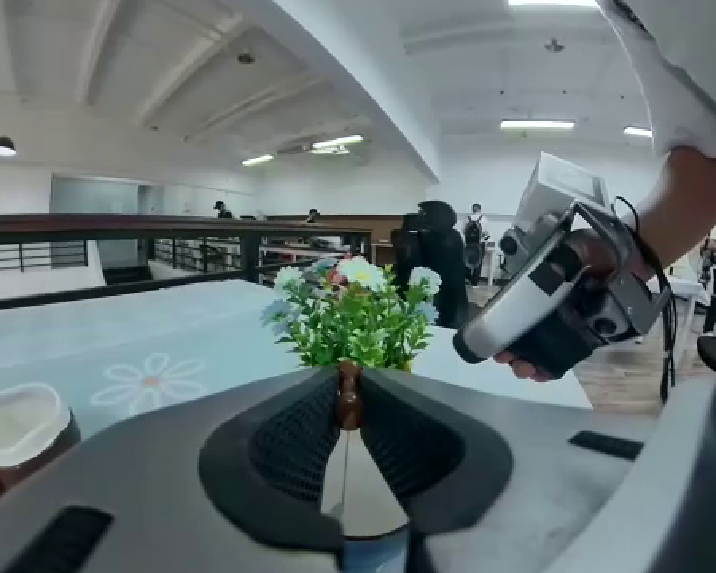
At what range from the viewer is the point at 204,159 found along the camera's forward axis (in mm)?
5455

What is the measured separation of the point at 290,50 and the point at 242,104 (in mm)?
3712

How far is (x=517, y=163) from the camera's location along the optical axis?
13.446ft

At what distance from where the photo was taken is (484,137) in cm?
422.7

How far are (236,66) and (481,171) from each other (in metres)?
5.062

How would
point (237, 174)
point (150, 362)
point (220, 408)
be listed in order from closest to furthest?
point (220, 408), point (150, 362), point (237, 174)

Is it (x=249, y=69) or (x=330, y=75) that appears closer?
(x=330, y=75)

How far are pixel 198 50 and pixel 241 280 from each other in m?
4.079

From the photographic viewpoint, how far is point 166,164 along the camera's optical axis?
4.702m

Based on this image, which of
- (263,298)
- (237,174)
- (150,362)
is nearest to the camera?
(150,362)

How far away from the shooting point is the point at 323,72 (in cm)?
137.4

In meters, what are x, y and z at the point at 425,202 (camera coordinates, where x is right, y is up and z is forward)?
(0.410, 0.493, 1.354)

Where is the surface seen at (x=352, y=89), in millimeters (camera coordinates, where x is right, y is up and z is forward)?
(-35, 1646, 1621)

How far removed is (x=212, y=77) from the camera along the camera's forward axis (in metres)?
2.707

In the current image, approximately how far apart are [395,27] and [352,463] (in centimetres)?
372.4

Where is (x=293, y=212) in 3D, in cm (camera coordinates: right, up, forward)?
(-181.4, 205.5, 636.8)

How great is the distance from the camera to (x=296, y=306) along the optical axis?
0.771 feet

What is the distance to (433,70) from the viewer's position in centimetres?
266.3

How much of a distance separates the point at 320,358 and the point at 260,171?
7812 mm

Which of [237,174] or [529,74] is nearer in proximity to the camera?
[529,74]

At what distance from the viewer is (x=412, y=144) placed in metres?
2.893

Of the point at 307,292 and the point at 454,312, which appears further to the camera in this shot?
the point at 454,312

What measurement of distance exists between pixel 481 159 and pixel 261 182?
603.5 cm
